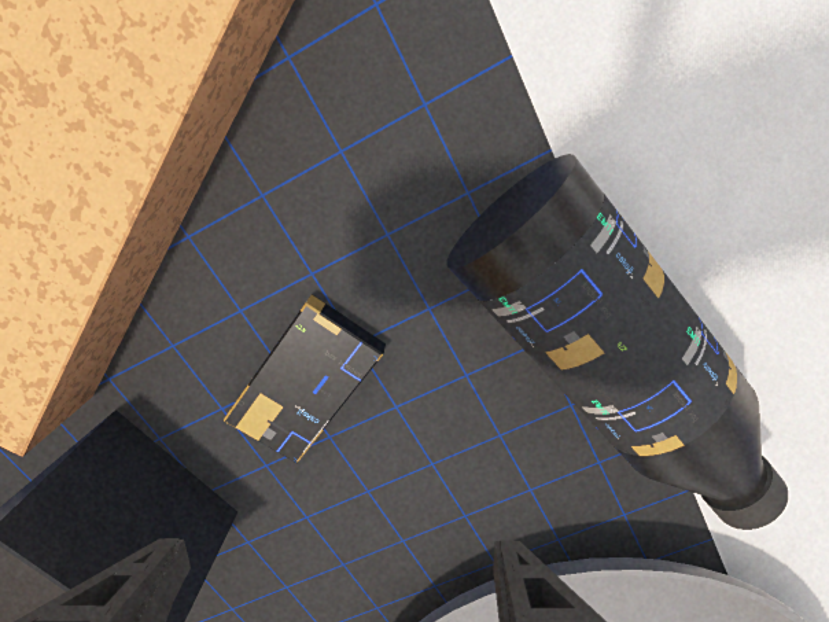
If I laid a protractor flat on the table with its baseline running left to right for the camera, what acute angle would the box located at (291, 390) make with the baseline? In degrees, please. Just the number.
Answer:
54
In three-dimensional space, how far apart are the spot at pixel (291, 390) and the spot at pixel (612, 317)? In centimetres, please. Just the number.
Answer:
13
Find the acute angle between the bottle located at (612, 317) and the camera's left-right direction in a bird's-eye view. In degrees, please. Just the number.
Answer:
47
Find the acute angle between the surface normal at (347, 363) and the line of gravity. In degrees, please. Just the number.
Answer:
0
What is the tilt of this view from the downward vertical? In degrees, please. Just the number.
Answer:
21
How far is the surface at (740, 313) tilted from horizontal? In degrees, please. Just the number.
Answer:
0
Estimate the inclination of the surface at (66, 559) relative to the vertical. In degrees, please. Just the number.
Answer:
0
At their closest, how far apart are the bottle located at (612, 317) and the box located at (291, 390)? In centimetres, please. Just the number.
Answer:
5
